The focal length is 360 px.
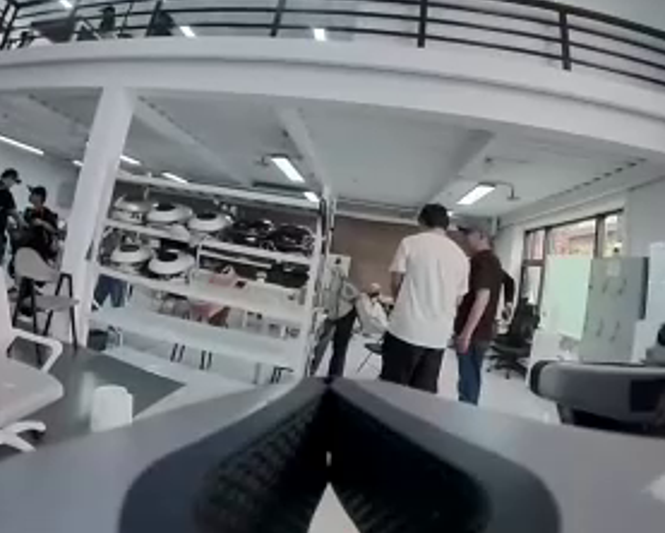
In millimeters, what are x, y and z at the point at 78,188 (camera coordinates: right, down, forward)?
(-2219, -611, 2706)

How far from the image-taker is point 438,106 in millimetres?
2367

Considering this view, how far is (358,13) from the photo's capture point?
8.497 feet

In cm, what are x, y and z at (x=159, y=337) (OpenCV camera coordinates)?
(-138.1, 60.4, 278.5)

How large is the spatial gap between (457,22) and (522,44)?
0.586 metres

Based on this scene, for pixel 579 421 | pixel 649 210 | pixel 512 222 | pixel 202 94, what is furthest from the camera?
pixel 512 222

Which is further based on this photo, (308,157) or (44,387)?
(308,157)

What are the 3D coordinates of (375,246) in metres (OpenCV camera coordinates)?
(0.700, -0.321, 5.847)

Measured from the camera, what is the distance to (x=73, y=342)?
2.703 metres

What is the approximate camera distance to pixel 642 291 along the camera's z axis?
2666 millimetres

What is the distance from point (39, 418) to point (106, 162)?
2115mm

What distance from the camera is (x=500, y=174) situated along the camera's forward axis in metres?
4.339

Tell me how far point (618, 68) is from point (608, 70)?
0.507 ft

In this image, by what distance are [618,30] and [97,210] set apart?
4.961m

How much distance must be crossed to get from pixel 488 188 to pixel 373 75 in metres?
2.292

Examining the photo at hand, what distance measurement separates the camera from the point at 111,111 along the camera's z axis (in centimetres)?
266.1

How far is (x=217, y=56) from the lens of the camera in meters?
2.464

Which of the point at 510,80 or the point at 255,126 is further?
the point at 255,126

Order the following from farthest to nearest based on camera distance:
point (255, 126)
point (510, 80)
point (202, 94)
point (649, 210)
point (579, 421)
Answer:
1. point (255, 126)
2. point (649, 210)
3. point (202, 94)
4. point (510, 80)
5. point (579, 421)

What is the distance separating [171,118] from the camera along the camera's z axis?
13.555 ft

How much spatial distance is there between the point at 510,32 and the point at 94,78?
12.353 feet

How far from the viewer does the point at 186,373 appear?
330.4cm

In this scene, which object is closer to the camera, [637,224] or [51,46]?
[51,46]
